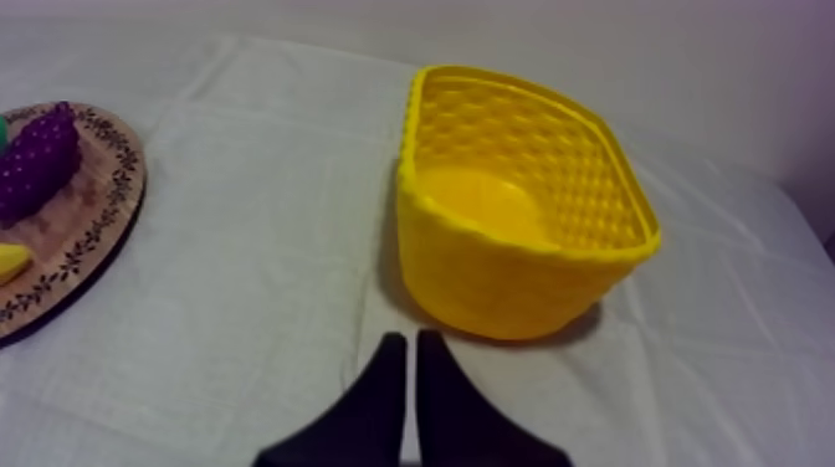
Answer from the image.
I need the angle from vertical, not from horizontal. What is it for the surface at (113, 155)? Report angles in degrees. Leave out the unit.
83
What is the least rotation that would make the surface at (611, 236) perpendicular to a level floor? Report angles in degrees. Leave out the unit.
14
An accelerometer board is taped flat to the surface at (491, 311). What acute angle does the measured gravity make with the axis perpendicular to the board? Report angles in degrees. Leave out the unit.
83
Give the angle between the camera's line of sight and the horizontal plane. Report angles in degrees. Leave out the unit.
43
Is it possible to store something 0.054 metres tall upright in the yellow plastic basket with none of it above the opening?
yep
